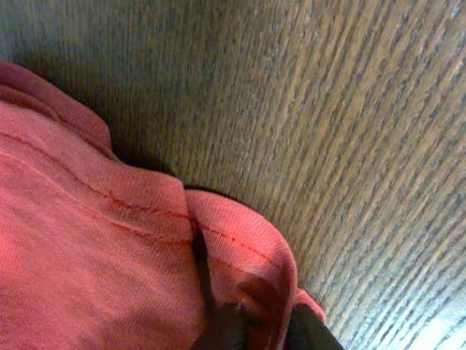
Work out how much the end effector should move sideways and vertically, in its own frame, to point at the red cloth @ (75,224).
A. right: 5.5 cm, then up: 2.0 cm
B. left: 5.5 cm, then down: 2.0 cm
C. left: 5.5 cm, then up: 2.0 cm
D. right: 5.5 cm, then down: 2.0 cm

C. left: 5.5 cm, then up: 2.0 cm

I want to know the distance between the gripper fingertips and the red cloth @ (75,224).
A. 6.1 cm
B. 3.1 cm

A. 6.1 cm

